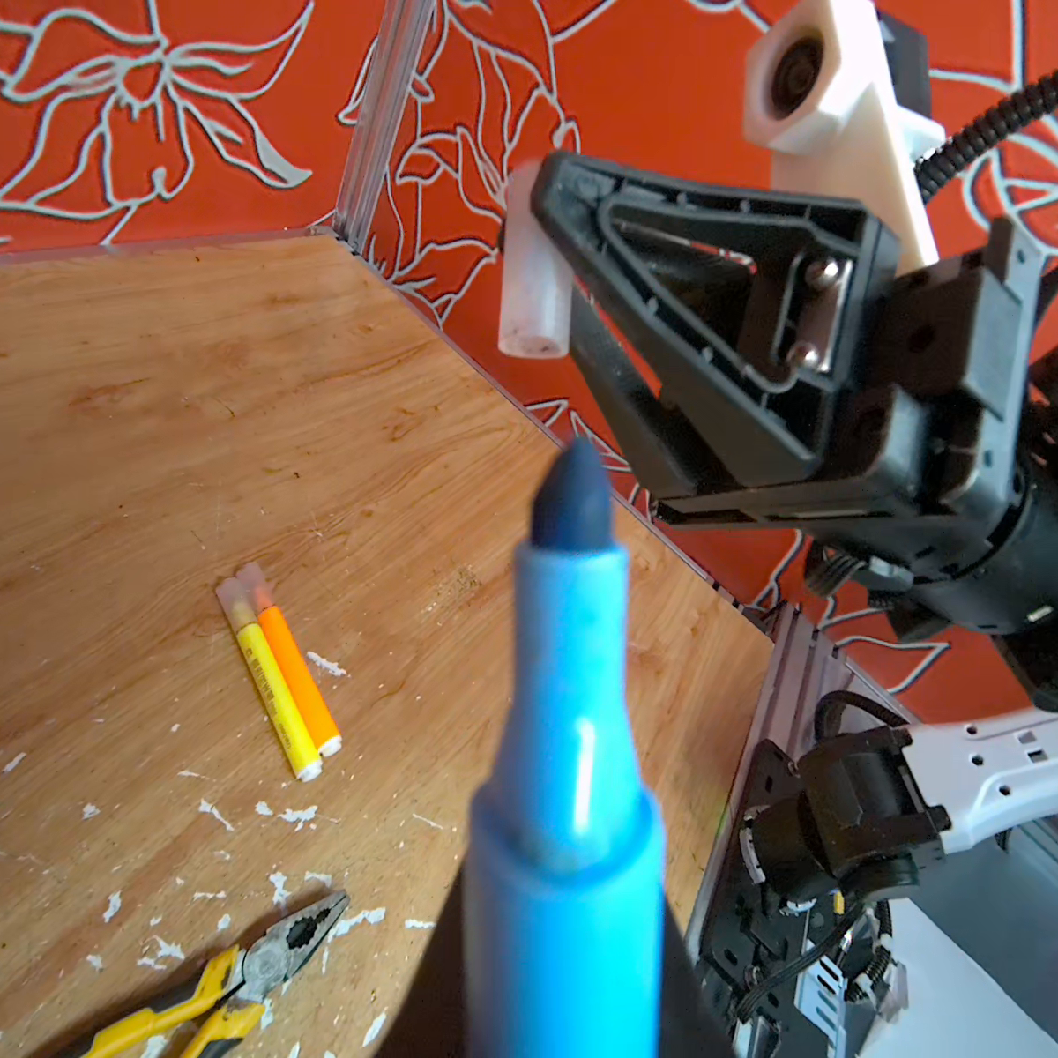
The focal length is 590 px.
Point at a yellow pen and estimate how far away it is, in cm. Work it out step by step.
Position in the image: (231, 592)
Endpoints: (226, 580), (312, 778)
Span in the image = √((312 − 226)² + (778 − 580)²) = 216 px
Physical span ≈ 13.5 cm
Depth = focal length × physical span ÷ span in the image = 590 × 13.5 ÷ 216 = 36.9 cm
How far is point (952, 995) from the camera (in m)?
0.474
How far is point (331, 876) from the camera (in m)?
0.328
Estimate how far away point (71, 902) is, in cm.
27.4
